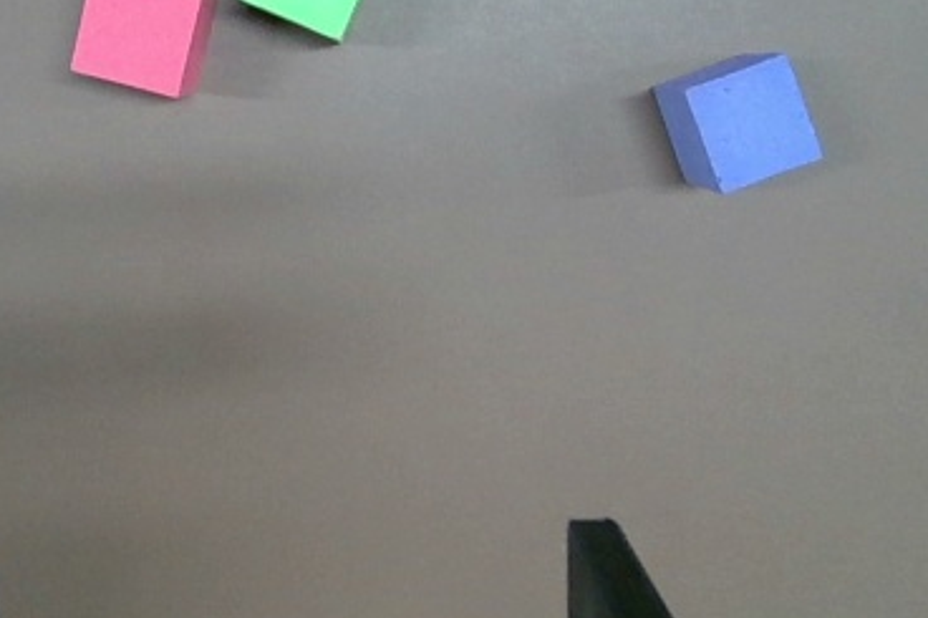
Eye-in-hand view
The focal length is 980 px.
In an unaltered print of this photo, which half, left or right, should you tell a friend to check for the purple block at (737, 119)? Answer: right
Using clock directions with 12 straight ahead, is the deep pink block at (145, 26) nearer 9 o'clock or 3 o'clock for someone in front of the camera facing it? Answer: 3 o'clock
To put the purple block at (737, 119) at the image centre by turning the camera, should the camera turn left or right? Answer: right
